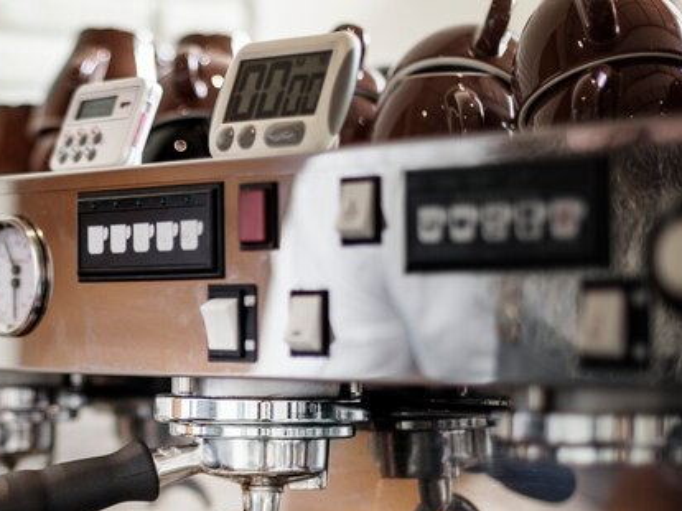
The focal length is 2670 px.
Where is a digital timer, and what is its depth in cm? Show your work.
Location: (285, 96)
Edges: (210, 144), (359, 50)
Size in pixels = sqrt((359 - 210)^2 + (144 - 50)^2) = 176 px
Actual size: about 8.9 cm
Depth = focal length * actual size / size in pixels = 2670 * 8.9 / 176 = 135.0 cm
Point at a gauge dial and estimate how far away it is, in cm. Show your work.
Location: (12, 276)
Edges: (12, 335), (14, 216)
Size in pixels = sqrt((14 - 12)^2 + (335 - 216)^2) = 119 px
Actual size: about 6.5 cm
Depth = focal length * actual size / size in pixels = 2670 * 6.5 / 119 = 145.8 cm
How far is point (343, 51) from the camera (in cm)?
133.1
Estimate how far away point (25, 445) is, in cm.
165.8
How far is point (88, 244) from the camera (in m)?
1.415
